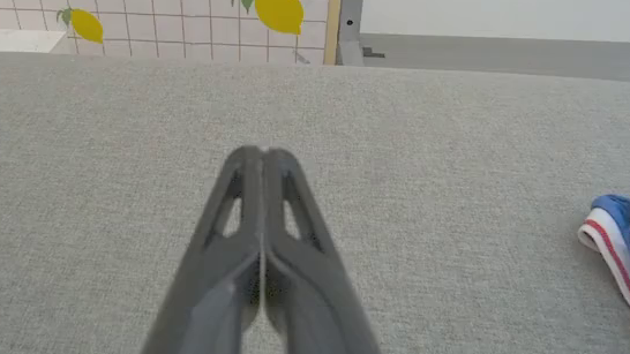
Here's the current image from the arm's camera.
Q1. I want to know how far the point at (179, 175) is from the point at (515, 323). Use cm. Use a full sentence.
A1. The straight-line distance between the point at (179, 175) and the point at (515, 323) is 18.1 centimeters.

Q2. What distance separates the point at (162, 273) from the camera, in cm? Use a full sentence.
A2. The point at (162, 273) has a depth from the camera of 26.4 centimeters.

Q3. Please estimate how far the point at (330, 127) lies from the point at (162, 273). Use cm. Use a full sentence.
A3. From the point at (330, 127) to the point at (162, 273) it is 15.8 centimeters.

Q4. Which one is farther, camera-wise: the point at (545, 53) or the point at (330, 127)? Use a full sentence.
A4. Of the point at (545, 53) and the point at (330, 127), the more remote from the camera is the point at (545, 53).

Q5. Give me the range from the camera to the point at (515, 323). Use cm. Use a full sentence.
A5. The point at (515, 323) sits 26.4 centimeters from the camera.

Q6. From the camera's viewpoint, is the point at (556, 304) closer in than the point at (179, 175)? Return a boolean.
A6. True

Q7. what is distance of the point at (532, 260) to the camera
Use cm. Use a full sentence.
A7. The distance between the lens and the point at (532, 260) is 29.6 centimeters.

